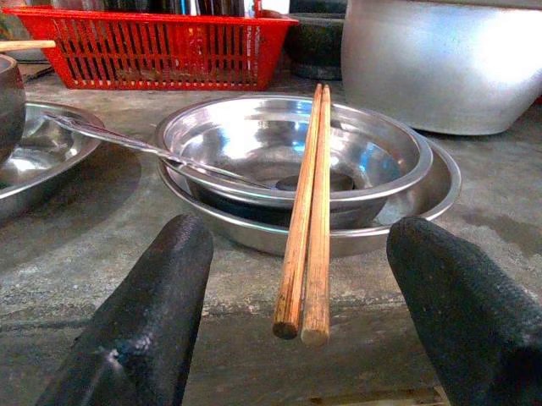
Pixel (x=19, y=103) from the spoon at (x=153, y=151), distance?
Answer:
10.3 cm.
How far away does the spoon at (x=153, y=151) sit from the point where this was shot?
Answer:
15.0 cm.
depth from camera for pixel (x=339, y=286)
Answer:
15.7 cm.
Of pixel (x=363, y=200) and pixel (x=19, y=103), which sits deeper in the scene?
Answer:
Pixel (x=19, y=103).
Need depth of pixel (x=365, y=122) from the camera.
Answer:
23.2 cm.
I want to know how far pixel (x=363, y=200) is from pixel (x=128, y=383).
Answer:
10.6 cm.
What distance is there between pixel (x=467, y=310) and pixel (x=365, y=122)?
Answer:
18.3 cm.
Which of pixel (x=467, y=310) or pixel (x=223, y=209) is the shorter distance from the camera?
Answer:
Pixel (x=467, y=310).
